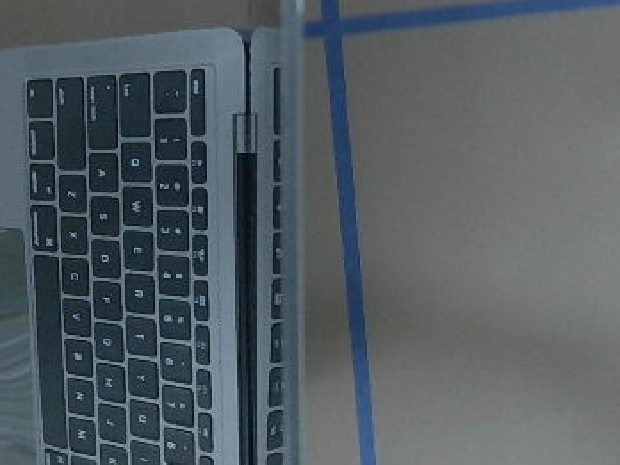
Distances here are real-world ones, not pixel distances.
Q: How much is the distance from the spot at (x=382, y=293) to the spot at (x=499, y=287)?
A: Approximately 3 inches.
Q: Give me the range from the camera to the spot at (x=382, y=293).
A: I'd say 20 inches.
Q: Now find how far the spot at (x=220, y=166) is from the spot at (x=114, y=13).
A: Close to 7 inches.
